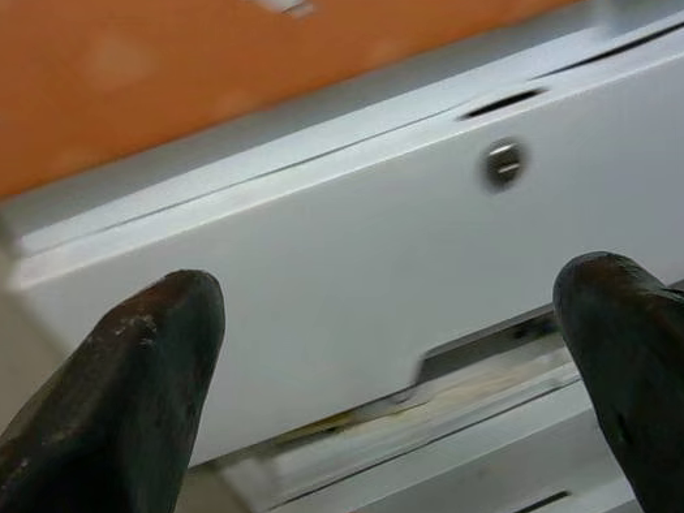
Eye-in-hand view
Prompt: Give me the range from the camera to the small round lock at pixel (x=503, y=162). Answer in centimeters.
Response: It's 22.8 cm away.

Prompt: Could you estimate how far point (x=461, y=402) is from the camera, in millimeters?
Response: It's 406 mm away.

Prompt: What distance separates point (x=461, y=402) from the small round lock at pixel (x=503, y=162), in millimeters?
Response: roughly 236 mm

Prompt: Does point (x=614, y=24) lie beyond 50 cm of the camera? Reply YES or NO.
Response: NO

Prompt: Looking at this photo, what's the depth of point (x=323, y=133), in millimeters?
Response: About 222 mm from the camera.

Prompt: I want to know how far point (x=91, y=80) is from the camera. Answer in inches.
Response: Roughly 7.3 in.

